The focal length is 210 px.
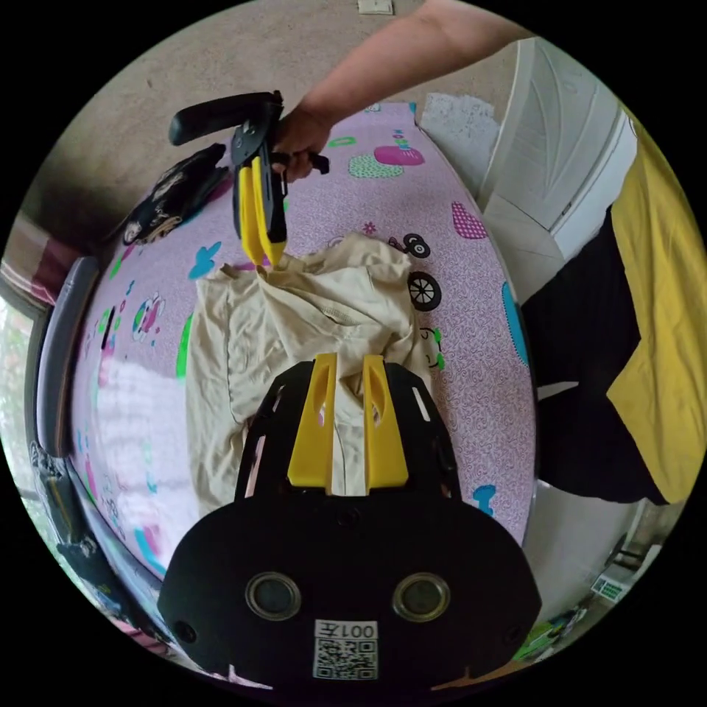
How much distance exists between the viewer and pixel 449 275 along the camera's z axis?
0.287 m

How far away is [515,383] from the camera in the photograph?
0.245m

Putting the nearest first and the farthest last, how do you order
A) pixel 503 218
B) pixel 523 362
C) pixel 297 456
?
pixel 297 456 → pixel 523 362 → pixel 503 218

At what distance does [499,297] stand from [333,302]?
0.849 ft

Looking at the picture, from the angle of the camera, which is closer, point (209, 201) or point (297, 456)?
point (297, 456)

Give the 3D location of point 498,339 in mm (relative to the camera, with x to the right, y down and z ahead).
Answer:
(208, -29, 261)

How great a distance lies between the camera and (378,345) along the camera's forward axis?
0.811 feet

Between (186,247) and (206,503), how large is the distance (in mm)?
587

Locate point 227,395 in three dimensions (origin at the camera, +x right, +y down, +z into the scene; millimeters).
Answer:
(-183, 50, 259)

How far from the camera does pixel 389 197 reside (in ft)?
1.097

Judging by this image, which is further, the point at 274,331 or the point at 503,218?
the point at 503,218

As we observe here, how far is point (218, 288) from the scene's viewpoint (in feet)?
0.947

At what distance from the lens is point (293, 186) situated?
1.242 ft

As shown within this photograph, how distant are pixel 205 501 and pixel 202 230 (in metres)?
0.614

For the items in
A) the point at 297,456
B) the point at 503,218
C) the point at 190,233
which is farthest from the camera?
the point at 503,218

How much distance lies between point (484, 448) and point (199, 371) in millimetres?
437

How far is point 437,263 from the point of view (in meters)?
0.293

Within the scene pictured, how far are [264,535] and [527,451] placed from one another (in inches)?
13.34

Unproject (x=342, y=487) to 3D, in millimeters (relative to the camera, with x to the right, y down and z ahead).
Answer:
(-16, 161, 233)

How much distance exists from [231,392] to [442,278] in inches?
13.93

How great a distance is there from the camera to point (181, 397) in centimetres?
28.6

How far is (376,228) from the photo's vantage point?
31.2 centimetres

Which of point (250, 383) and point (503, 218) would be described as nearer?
point (250, 383)
